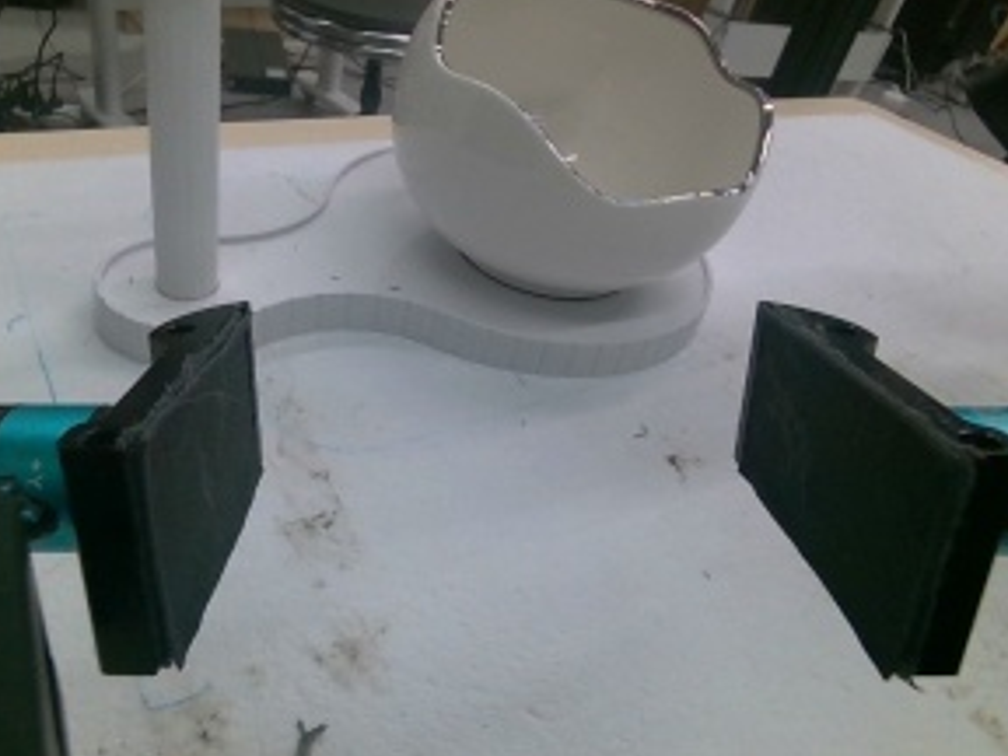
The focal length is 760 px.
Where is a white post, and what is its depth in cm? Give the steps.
Position in the image: (183, 99)
Edges: (148, 113), (218, 113)
Span in the image = 218 - 148 = 70 px
Real span: about 1.9 cm
Distance = focal length * real span / span in the image = 760 * 1.9 / 70 = 20.6 cm
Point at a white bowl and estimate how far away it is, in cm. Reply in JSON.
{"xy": [575, 120], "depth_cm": 33.6}
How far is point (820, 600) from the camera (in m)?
0.213
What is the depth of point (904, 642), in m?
0.076
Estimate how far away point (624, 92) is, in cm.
32.3
